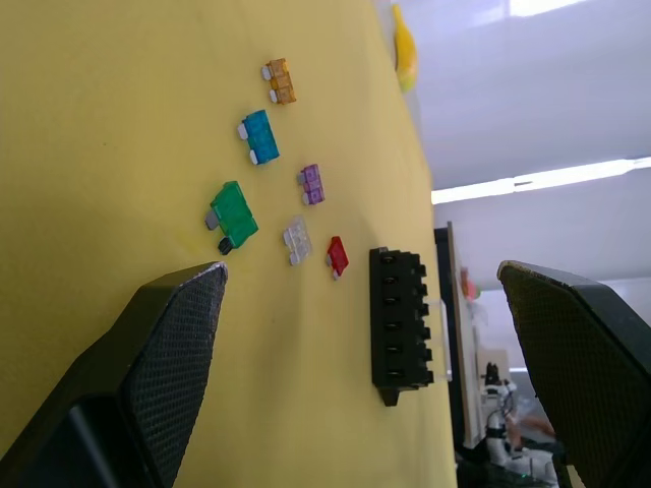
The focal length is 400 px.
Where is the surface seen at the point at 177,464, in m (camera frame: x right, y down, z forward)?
(-0.026, 0.040, 0.070)

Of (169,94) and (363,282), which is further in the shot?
(363,282)

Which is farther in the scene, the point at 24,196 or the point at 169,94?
the point at 169,94

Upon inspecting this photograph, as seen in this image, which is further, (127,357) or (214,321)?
(214,321)

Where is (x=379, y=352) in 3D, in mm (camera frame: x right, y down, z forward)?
(36, 72, 259)

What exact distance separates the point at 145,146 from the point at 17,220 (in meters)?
0.038

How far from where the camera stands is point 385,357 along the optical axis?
25.7 cm

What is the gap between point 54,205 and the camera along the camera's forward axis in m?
0.079

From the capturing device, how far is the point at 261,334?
14.1 cm

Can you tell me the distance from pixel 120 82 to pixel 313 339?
5.04 inches

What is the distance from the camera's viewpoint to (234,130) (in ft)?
0.469

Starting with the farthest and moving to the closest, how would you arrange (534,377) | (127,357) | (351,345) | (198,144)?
(351,345) → (198,144) → (534,377) → (127,357)

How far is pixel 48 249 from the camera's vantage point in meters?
0.076

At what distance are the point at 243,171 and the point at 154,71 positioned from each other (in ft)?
0.149

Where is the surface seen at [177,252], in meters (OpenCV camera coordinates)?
(-0.040, 0.003, 0.108)

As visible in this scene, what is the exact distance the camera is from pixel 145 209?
100mm

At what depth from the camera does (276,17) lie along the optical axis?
7.40 inches

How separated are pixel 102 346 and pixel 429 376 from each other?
23.9cm

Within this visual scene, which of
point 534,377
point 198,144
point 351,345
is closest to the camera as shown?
point 534,377

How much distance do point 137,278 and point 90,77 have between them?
4.7 cm

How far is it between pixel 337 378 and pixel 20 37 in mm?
181

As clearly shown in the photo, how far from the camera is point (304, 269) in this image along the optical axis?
183 mm

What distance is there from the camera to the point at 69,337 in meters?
0.077
